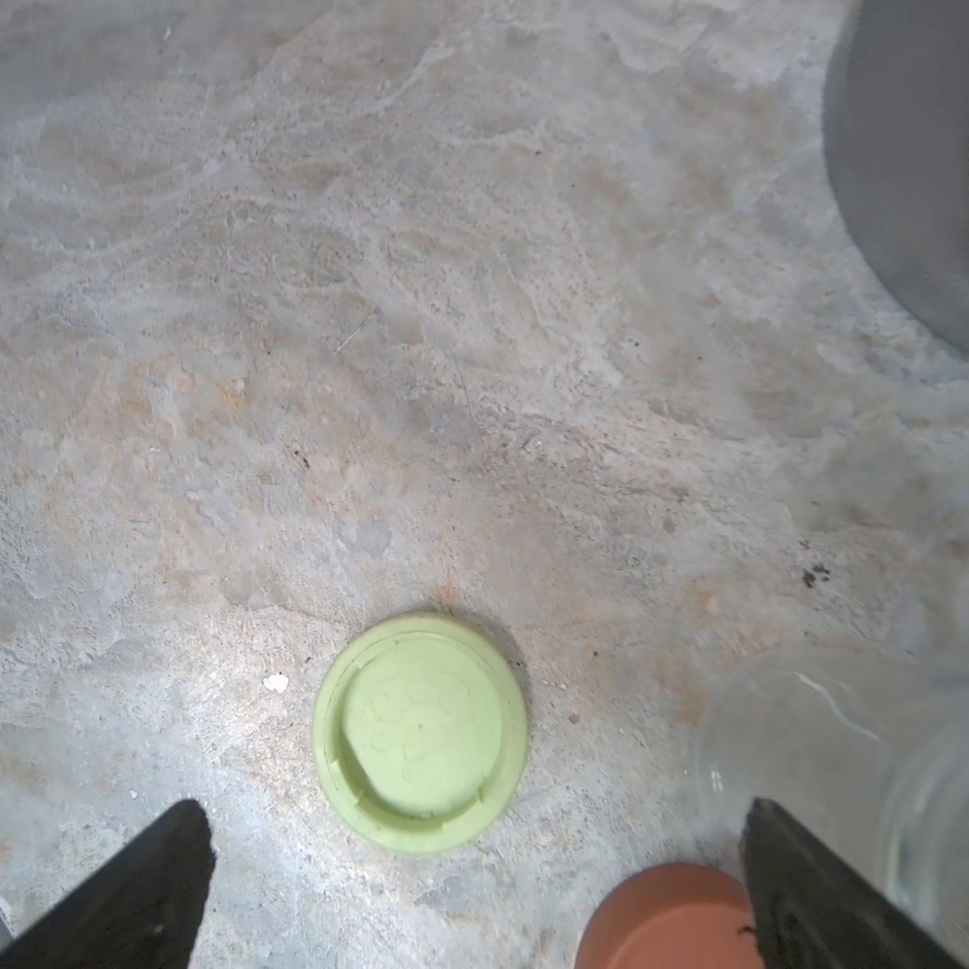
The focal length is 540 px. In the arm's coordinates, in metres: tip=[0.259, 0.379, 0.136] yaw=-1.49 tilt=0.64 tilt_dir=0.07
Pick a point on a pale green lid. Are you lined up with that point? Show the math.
Pale green lid: at (420, 733)
Going straight down, the gripper lands at: (466, 713)
Offset right in the picture ≈ -0.018 m
Offset up in the picture ≈ -0.008 m
Picture right, in the arm's axes = (cos(yaw), sin(yaw)) = (cos(-1.49), sin(-1.49)) = (0.081, -0.997)
Picture up, in the arm's axes = (-sin(yaw), cos(yaw)) = (0.997, 0.081)
Move = offset right × picture right + offset up × picture up = -0.018 × (0.081, -0.997) + (-0.008) × (0.997, 0.081) = (-0.009, 0.017) m
Target = tip + move = (0.259, 0.379) + (-0.009, 0.017) = (0.250, 0.396) m
Distance to move = √((-0.009)² + 0.017²) = 0.019 m
Lined up (within 0.02 m)? 0.019 < 0.02, so yes
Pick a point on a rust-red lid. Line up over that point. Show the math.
Rust-red lid: at (662, 919)
Going straight down, the gripper lands at: (466, 713)
Offset right in the picture ≈ 0.071 m
Offset up in the picture ≈ -0.066 m
Picture right, in the arm's axes = (cos(yaw), sin(yaw)) = (cos(-1.49), sin(-1.49)) = (0.081, -0.997)
Picture up, in the arm's axes = (-sin(yaw), cos(yaw)) = (0.997, 0.081)
Move = offset right × picture right + offset up × picture up = 0.071 × (0.081, -0.997) + (-0.066) × (0.997, 0.081) = (-0.060, -0.076) m
Target = tip + move = (0.259, 0.379) + (-0.060, -0.076) = (0.199, 0.303) m
Distance to move = √((-0.060)² + (-0.076)²) = 0.097 m
Lined up before moving (within 0.02 m)? 0.097 ≥ 0.02, so no
